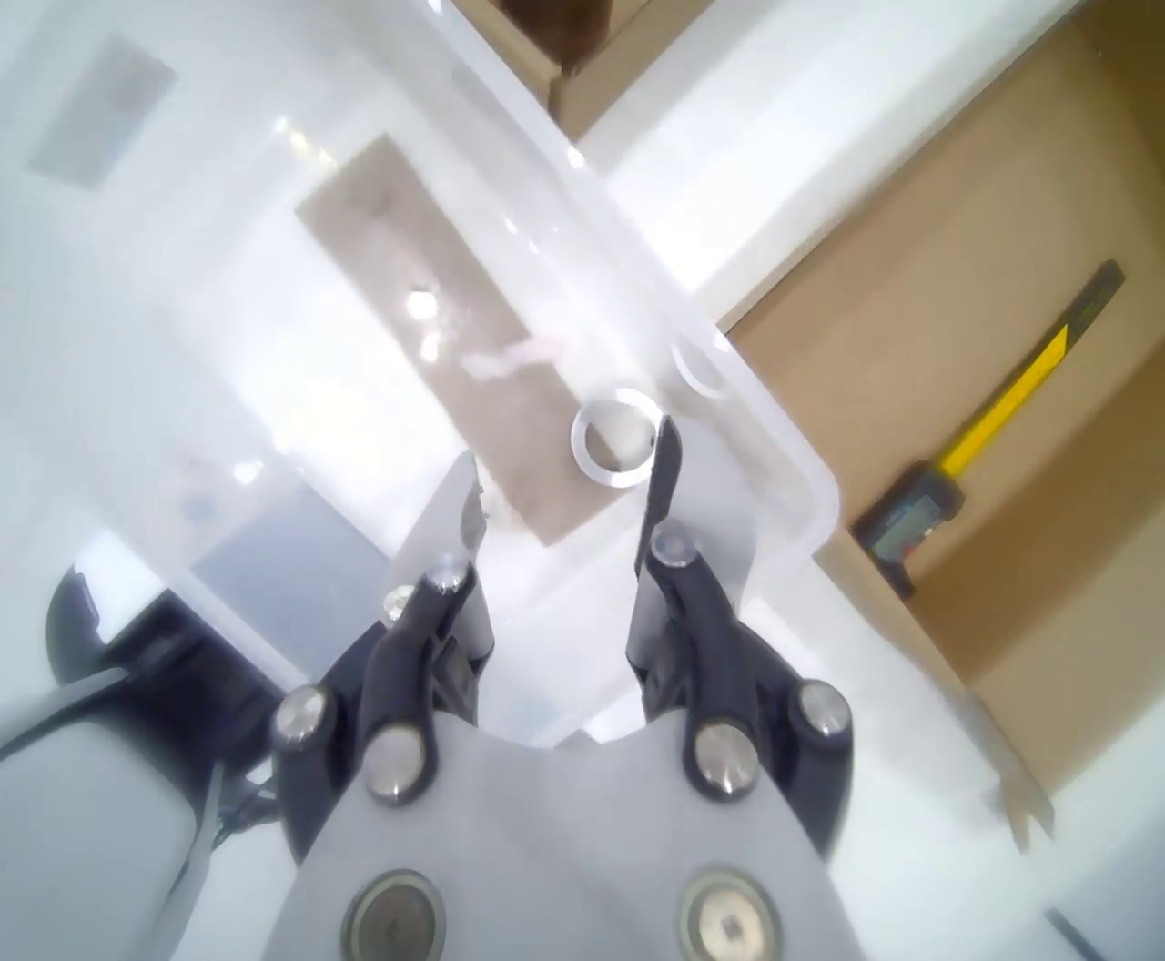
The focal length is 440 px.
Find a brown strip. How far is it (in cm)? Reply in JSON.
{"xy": [435, 271], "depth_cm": 21.8}
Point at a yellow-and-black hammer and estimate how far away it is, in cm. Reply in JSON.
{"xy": [1003, 409], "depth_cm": 22.9}
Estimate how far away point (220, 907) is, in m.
0.97
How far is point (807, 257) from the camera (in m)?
0.22
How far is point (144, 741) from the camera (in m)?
0.35
